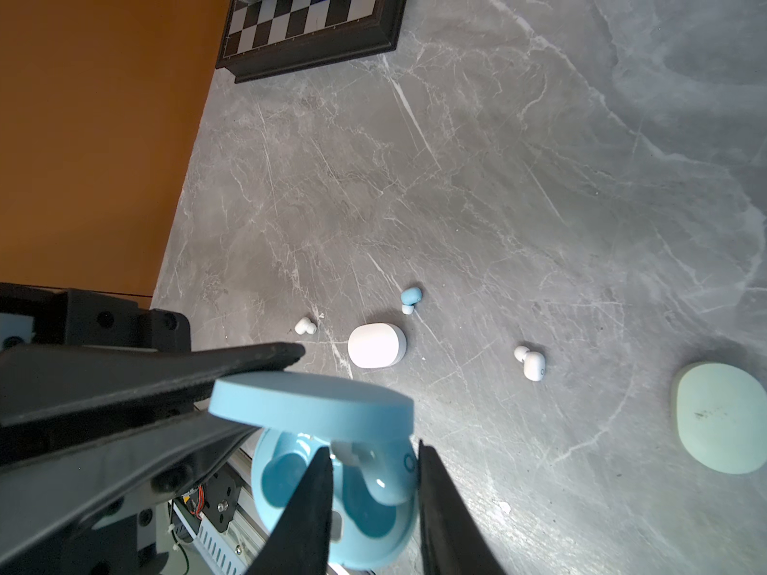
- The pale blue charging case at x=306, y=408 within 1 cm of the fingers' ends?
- no
